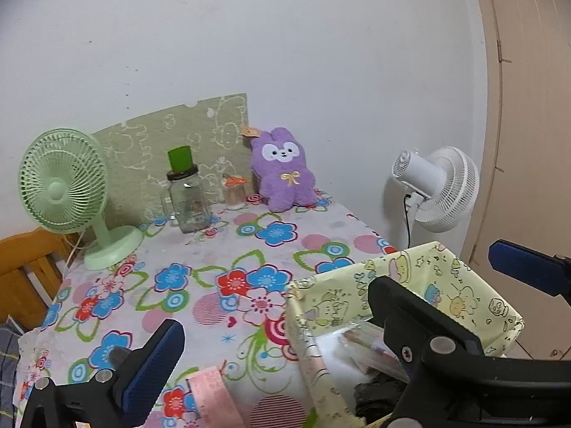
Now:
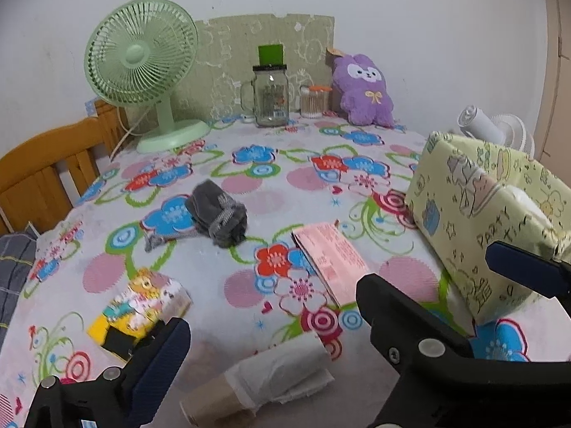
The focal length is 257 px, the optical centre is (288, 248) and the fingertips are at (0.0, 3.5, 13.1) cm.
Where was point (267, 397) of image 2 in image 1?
out of view
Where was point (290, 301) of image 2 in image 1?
out of view
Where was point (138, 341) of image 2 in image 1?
out of view
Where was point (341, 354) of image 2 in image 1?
out of view
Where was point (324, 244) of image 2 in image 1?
[206, 392]
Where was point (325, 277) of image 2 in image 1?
[205, 421]
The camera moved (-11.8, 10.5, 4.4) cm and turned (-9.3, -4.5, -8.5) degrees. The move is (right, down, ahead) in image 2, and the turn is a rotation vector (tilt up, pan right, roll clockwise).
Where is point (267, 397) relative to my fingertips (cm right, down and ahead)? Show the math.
Match in image 1: out of view, so can't triangulate
Estimated depth ≈ 12.5 cm
Right of the camera ≈ -1.2 cm
Down from the camera ≈ 8.2 cm
Offset = (right, down, depth) - fingertips = (-1.2, 8.2, 12.5) - (0.0, 3.5, 13.1) = (-1.2, 4.7, -0.6) cm
Between the fingers? no
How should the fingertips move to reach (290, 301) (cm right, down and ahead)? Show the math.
Match in image 1: out of view, so can't triangulate
Estimated depth ≈ 18.8 cm
Right of the camera = (x - centre x) * depth / focal length = (290 - 288) * 18.8 / 257 = 0.1 cm
Down from the camera = (y - centre y) * depth / focal length = (301 - 248) * 18.8 / 257 = 3.9 cm
Offset = (right, down, depth) - fingertips = (0.1, 3.9, 18.8) - (0.0, 3.5, 13.1) = (0.1, 0.4, 5.7) cm
Between the fingers? no
